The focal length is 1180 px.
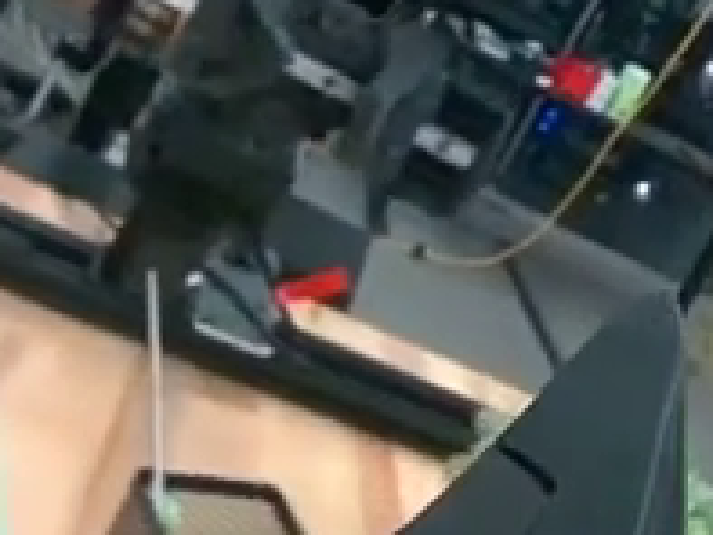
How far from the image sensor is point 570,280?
4775 millimetres

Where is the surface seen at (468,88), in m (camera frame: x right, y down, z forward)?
(0.055, -0.089, 0.585)

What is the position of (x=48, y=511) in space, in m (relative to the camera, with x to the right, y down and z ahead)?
(-0.127, 0.103, 0.573)

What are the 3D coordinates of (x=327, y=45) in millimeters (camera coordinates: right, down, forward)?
(-12, -102, 551)

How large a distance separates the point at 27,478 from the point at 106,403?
3.79 inches

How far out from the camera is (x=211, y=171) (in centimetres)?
73.6

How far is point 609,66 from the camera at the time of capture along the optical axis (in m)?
4.585

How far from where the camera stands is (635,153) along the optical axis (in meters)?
4.628

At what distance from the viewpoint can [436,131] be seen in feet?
1.881

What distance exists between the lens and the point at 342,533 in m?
0.665

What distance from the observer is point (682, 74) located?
14.935ft

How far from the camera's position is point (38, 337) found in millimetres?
714

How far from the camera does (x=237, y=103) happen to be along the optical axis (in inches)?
28.05
